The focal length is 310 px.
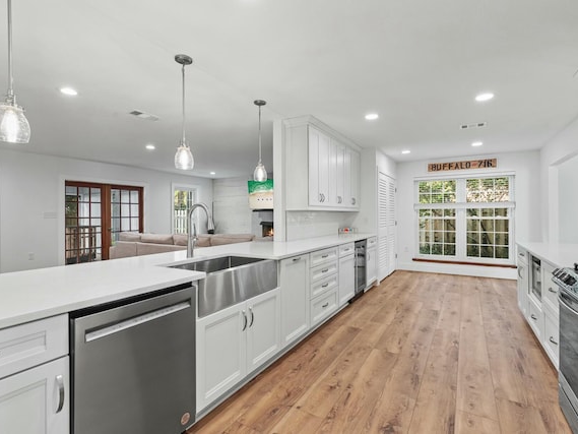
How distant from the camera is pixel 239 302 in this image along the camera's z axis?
6.76 feet

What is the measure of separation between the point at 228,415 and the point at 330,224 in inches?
135

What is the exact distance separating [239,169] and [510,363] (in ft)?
21.3

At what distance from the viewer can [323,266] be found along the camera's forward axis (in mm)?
3241

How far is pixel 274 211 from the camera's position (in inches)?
144

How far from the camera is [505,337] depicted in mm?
2977

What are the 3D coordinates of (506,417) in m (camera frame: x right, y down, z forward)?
(1.31, 1.20, 1.84)

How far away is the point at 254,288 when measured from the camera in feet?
7.29

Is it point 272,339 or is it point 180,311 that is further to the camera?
point 272,339

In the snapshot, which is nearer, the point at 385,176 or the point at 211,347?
the point at 211,347

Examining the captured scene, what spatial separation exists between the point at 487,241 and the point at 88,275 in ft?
21.2

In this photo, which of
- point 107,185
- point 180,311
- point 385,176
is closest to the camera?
point 180,311

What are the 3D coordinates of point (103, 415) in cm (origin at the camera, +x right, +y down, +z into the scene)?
(-77, 82, 126)

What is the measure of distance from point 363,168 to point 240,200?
4.74 meters

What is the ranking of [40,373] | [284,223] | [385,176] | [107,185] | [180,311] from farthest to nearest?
[107,185], [385,176], [284,223], [180,311], [40,373]

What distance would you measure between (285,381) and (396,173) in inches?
211

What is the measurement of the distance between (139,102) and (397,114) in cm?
277

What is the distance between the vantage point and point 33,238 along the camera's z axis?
18.3 ft

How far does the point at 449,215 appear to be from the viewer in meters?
6.21

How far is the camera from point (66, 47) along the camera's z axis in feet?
6.76

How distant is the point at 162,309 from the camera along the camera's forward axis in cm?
150

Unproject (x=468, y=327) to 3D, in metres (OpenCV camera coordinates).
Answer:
(1.91, 1.17, 3.25)
